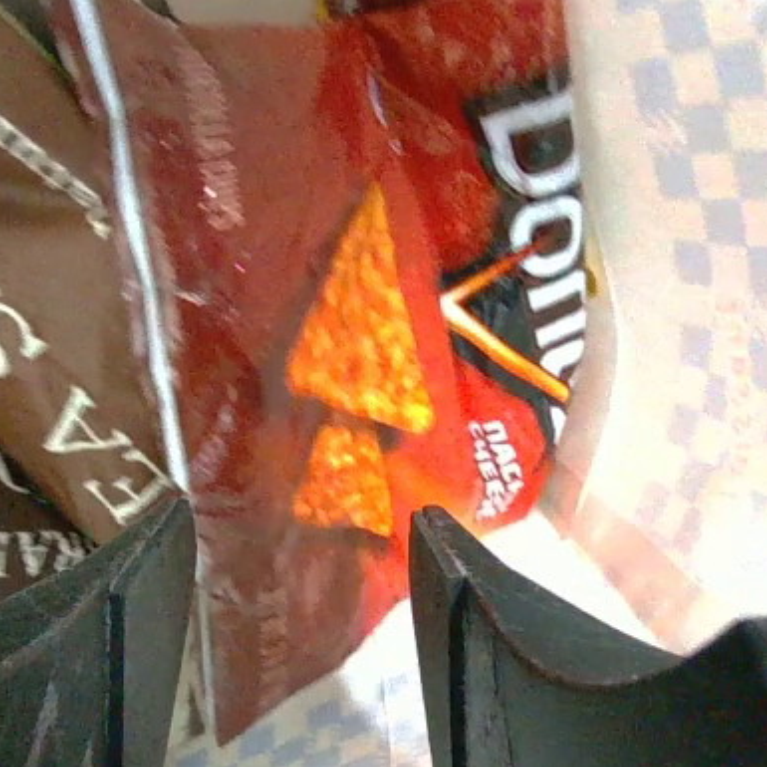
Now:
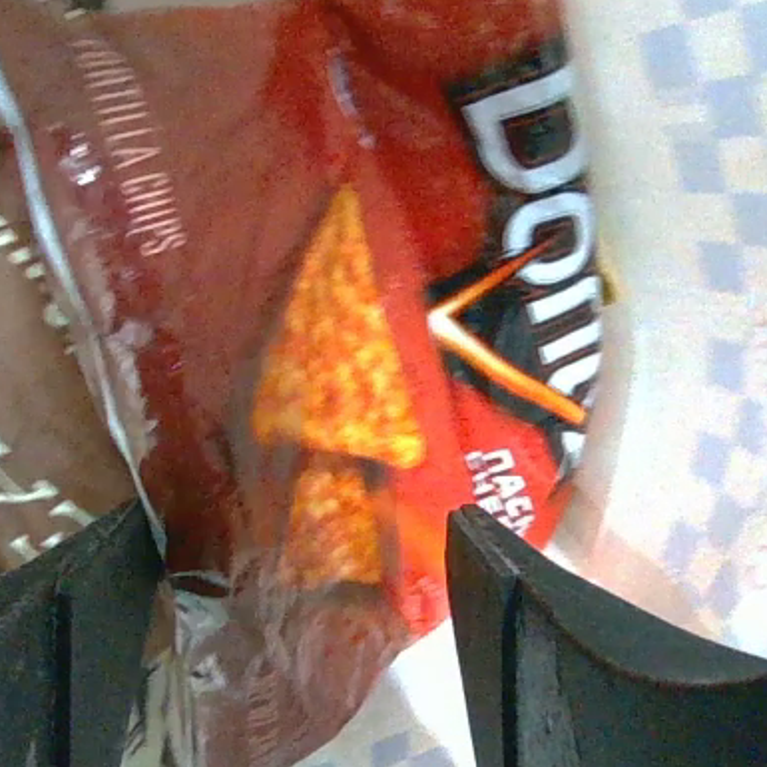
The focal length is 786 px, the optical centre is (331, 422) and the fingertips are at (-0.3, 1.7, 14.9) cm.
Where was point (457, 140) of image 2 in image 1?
[472, 149]
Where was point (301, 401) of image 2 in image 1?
[329, 365]
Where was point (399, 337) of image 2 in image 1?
[415, 318]
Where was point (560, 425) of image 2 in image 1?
[548, 401]
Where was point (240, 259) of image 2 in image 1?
[286, 240]
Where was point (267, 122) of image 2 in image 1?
[317, 126]
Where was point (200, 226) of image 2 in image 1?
[256, 210]
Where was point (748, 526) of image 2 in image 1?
[711, 480]
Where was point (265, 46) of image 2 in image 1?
[318, 61]
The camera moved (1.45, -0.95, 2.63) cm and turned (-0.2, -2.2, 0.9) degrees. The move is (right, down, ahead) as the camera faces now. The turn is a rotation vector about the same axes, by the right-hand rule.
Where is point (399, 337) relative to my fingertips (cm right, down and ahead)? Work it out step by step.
Same point in image 1: (415, 318)
Lens distortion: small
Corrected for the turn = (415, 318) rotated by (0.2, 2.2, -0.9) degrees = (444, 313)
Disparity in x = 444 − 399 = 45 px
Pixels from centre = 444 − 331 = 113 px
Depth = (focal length × move right − pixels from centre × move ahead) ÷ disparity = (786 × 1.45 − 113 × 2.63) ÷ 45 = (1139.7 − 297.19) ÷ 45 = 842.51 ÷ 45 = 18.7 cm
Right of the camera = (x − centre x) × depth ÷ focal length = (399 − 331) × 18.7 ÷ 786 = 1.6 cm
Down from the camera = (y − centre y) × depth ÷ focal length = (337 − 422) × 18.7 ÷ 786 = -2.0 cm
From the fingertips = (right, down, depth) − fingertips = (1.6, -2.0, 18.7) − (-0.3, 1.7, 14.9) = (1.9, -3.7, 3.8) cm
If I closed now, would that point be between the fingertips? no
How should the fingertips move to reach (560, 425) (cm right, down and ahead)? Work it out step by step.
Same point in image 1: (548, 401)
Lens distortion: small
Corrected for the turn = (548, 401) rotated by (0.2, 2.2, -0.9) degrees = (580, 394)
Disparity in y = 394 − 425 = -31 px
Pixels from centre = 394 − 422 = -28 px
Depth = (focal length × move down − pixels from centre × move ahead) ÷ disparity = (786 × (-0.95) − (-28) × 2.63) ÷ (-31) = (-746.7 − (-73.64)) ÷ (-31) = -673.06 ÷ (-31) = 21.7 cm
Right of the camera = (x − centre x) × depth ÷ focal length = (560 − 331) × 21.7 ÷ 786 = 6.3 cm
Down from the camera = (y − centre y) × depth ÷ focal length = (425 − 422) × 21.7 ÷ 786 = 0.1 cm
From the fingertips = (right, down, depth) − fingertips = (6.3, 0.1, 21.7) − (-0.3, 1.7, 14.9) = (6.6, -1.6, 6.8) cm
If I closed now, would that point be between the fingertips? no
